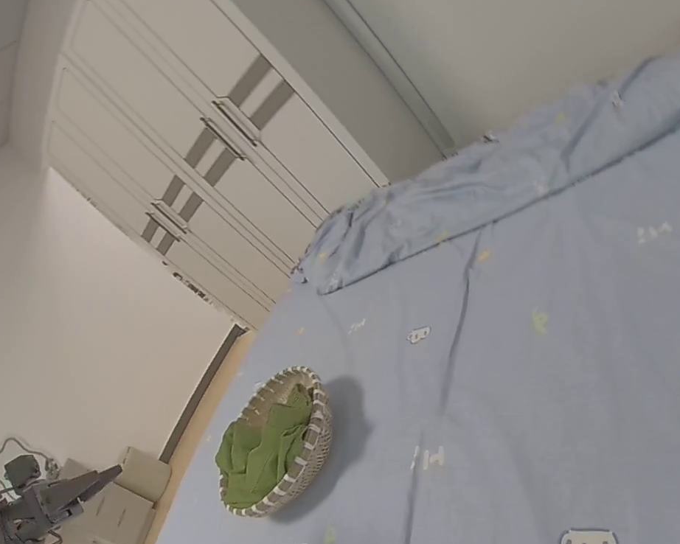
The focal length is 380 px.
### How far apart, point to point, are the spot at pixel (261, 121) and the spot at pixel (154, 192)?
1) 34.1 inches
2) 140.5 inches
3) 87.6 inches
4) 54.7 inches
1)

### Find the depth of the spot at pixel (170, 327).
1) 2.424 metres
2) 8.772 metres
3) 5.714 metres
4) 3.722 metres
4)

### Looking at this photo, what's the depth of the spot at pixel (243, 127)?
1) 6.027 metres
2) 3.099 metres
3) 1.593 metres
3)

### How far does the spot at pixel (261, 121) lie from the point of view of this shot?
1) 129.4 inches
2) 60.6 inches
2)

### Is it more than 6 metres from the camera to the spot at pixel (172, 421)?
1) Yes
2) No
2)

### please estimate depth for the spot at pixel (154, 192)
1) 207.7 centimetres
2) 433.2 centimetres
1)

